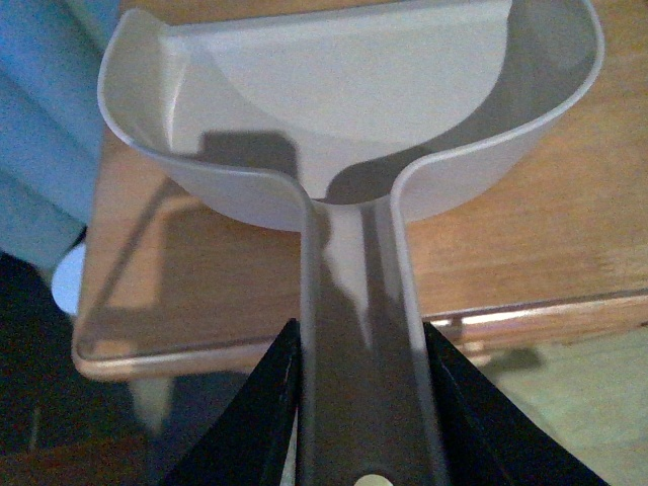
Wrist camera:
1. What's the spatial distance between the pale dustpan @ column 344, row 91 and the wooden nightstand @ column 527, row 254?
Approximately 11.9 cm
2. What depth does the camera see the wooden nightstand @ column 527, row 254 at?
Approximately 18.3 cm
3. Compute the depth of the pale dustpan @ column 344, row 91 in camera coordinates.
Approximately 20.8 cm
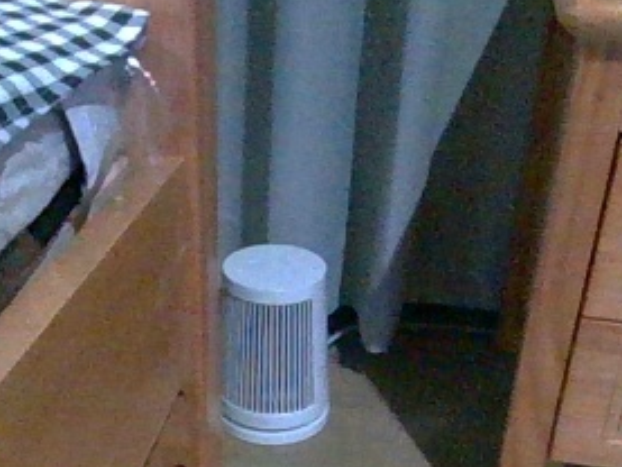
4. What's the spatial distance between pixel column 454, row 43 and pixel column 165, row 39?
Approximately 48.7 cm
5. What depth does the camera see pixel column 138, row 99 at?
Approximately 56.2 cm
6. Compute the depth of pixel column 589, row 243 in camera coordinates.
Approximately 69.0 cm
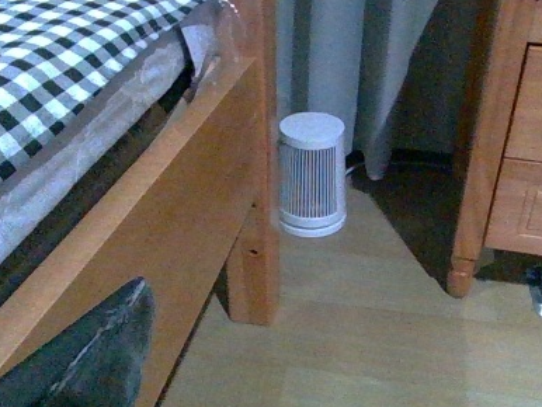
7. What's the spatial distance between the bed @ column 17, row 52 and the wooden floor @ column 437, row 404?
Approximately 62.6 cm
8. What depth does the camera see the wooden floor @ column 437, row 404 at?
Approximately 70.2 cm
9. Compute the depth of pixel column 179, row 187 in camera coordinates.
Approximately 41.7 cm
